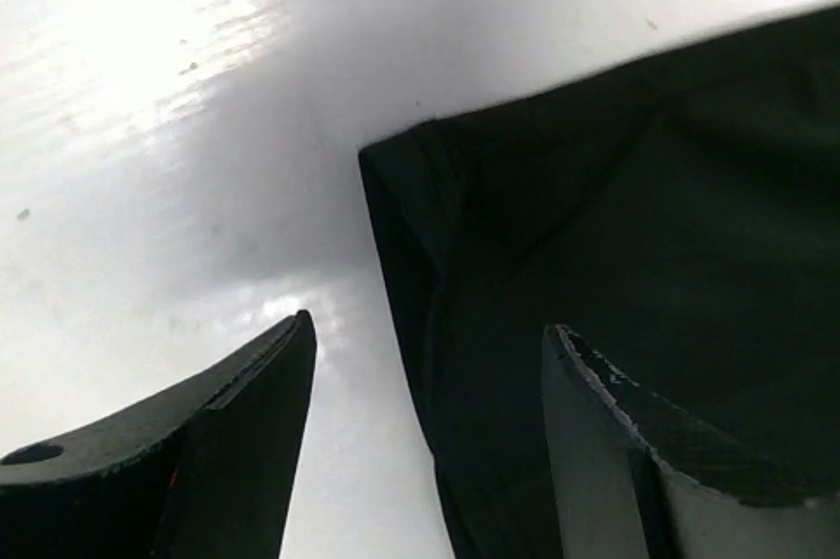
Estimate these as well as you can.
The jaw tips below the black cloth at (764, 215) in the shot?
yes
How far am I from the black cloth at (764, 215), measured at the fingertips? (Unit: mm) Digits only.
107
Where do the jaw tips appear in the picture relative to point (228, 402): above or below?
above
